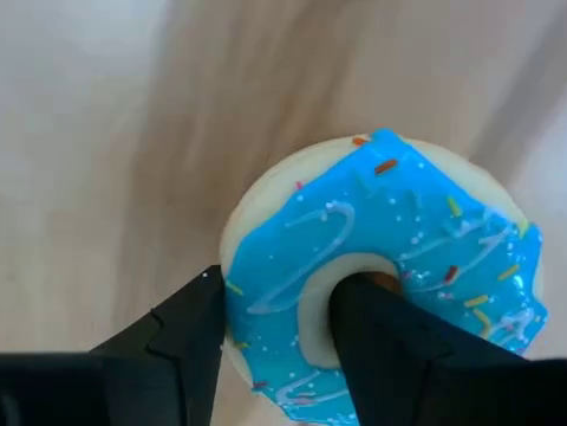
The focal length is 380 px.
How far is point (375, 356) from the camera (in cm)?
7.4
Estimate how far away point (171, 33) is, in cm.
9.3
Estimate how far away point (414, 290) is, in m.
0.082
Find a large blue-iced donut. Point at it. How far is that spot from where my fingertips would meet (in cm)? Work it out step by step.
Where the fingertips would meet: at (280, 284), depth ~ 11.0 cm
Large blue-iced donut: at (419, 247), depth ~ 7.9 cm
Ahead = object depth - fingertip depth = 7.9 - 11.0 = -3.1 cm
Right of the fingertips ~ 2.6 cm
Down from the fingertips ~ -1.3 cm
Distance = sqrt(ahead**2 + right**2 + down**2) = sqrt((-3.1)**2 + 2.6**2 + (-1.3)**2) = 4.2 cm
